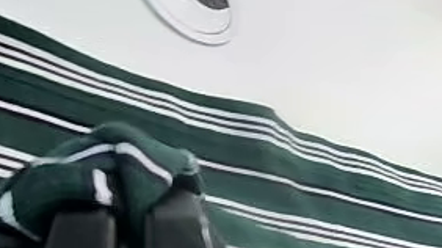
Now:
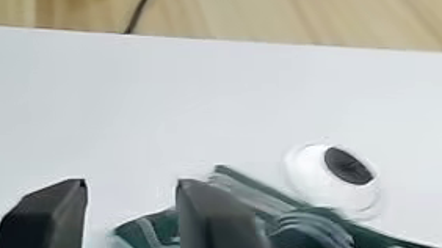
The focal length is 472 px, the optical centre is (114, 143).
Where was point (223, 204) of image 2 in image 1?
on the gripper
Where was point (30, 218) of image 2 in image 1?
on the gripper
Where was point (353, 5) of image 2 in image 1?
out of view
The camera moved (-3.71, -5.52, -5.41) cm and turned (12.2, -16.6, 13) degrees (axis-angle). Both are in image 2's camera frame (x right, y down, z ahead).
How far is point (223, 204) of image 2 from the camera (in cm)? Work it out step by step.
Same point in image 1: it moves with the camera, so can't triangulate
Depth ≈ 8.2 cm
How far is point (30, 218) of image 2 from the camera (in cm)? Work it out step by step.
Same point in image 1: it moves with the camera, so can't triangulate
Depth ≈ 7.6 cm
